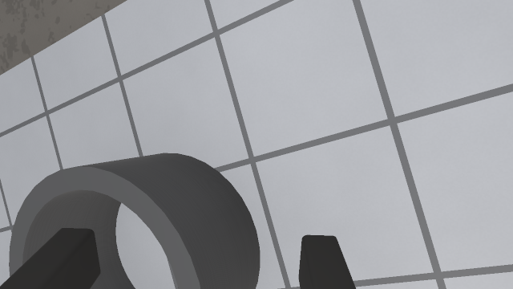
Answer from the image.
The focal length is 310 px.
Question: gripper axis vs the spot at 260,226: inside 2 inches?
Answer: yes

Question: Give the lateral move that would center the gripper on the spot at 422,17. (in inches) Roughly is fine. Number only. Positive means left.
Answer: -3

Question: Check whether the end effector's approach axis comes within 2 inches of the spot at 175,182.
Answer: yes

